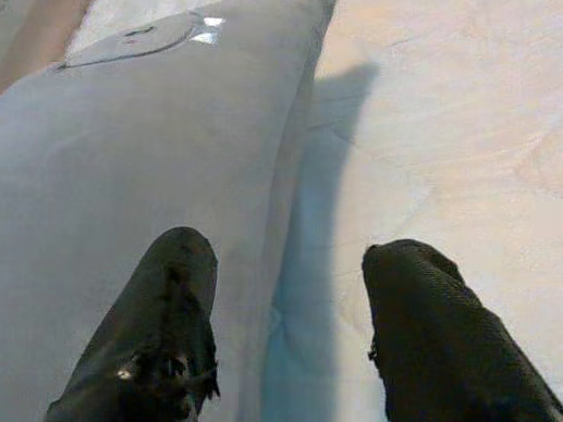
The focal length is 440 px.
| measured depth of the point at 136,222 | 18 centimeters |
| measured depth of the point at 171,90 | 22 centimeters |
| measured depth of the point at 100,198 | 18 centimeters |
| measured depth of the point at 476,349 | 7 centimeters |
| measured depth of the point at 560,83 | 24 centimeters |
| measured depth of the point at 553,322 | 18 centimeters |
